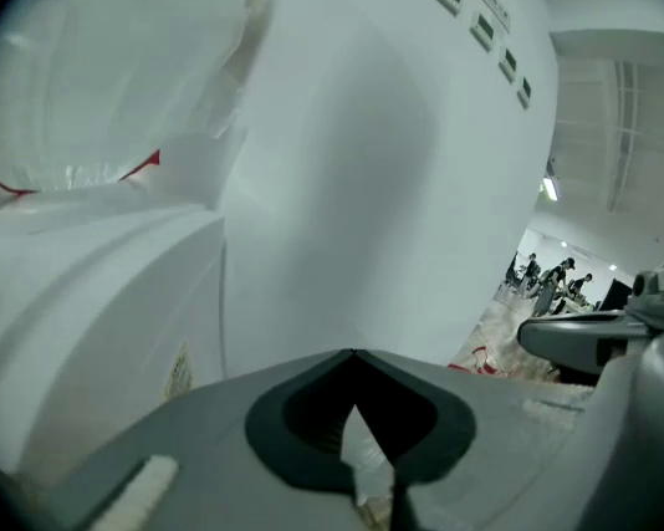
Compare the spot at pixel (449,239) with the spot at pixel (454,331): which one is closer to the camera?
spot at pixel (449,239)
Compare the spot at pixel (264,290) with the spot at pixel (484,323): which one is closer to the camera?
spot at pixel (264,290)
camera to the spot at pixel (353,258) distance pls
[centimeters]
35.3
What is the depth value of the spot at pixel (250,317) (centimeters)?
34.9
